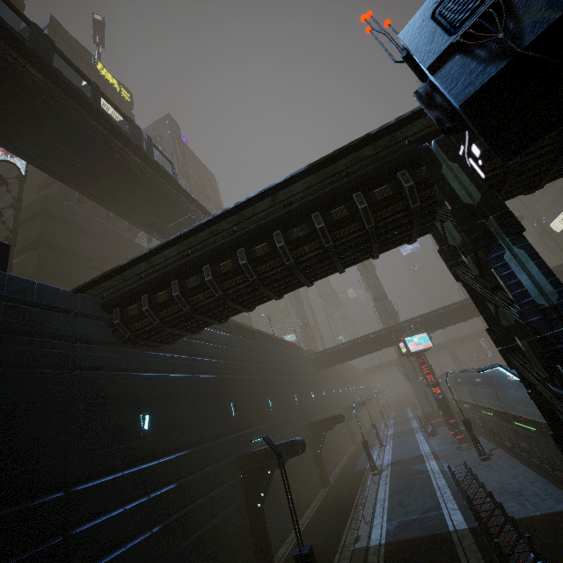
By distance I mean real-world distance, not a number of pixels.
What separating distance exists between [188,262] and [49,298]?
448 cm

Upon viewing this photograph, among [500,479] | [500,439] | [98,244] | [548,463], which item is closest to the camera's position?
[548,463]

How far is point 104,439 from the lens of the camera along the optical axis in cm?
909

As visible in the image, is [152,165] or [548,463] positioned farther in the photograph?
[152,165]

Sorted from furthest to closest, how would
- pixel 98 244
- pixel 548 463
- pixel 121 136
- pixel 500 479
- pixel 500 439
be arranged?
pixel 98 244, pixel 500 439, pixel 121 136, pixel 500 479, pixel 548 463

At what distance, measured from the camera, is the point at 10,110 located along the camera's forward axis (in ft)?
46.6

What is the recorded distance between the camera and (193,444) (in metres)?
12.8

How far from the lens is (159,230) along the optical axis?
928 inches

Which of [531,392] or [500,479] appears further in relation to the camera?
[500,479]

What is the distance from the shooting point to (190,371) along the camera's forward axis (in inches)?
551

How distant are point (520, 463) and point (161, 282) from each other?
21.8m

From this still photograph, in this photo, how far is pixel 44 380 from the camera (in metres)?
8.01

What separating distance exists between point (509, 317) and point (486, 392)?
939 inches

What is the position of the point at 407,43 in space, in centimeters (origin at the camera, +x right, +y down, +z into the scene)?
(133, -250, 296)

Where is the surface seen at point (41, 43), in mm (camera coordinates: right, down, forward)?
(-12348, -12257, 14500)

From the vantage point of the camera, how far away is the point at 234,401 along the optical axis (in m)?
16.9

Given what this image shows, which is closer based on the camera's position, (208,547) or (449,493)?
(208,547)

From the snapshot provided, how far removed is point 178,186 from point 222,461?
748 inches

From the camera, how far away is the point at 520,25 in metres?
2.27

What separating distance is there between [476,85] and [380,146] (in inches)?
247

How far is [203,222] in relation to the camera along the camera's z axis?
886 centimetres

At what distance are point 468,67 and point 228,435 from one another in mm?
17135

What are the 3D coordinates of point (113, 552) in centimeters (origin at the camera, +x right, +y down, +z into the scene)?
(-475, 764, 793)
